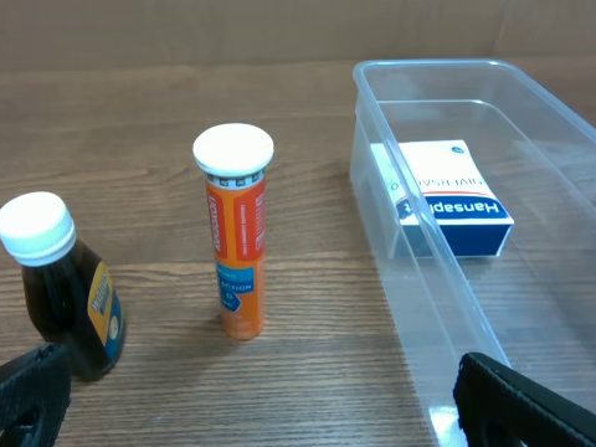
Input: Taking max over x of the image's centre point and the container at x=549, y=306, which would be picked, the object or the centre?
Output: the object
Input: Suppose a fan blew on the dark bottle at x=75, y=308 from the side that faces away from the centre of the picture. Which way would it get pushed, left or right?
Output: right
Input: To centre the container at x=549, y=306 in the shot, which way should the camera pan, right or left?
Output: right
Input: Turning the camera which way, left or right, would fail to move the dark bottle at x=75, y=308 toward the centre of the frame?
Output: right
